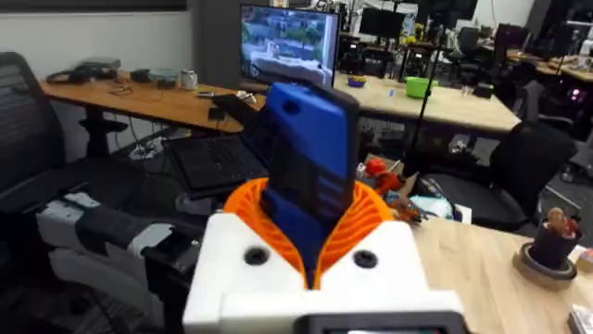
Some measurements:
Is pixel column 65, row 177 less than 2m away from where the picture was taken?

yes

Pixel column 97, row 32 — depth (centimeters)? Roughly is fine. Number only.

199

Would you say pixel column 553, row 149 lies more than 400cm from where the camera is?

no

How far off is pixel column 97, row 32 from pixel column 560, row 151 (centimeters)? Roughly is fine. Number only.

252

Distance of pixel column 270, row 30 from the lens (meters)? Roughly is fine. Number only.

1.47

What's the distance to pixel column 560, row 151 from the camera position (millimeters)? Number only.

1542

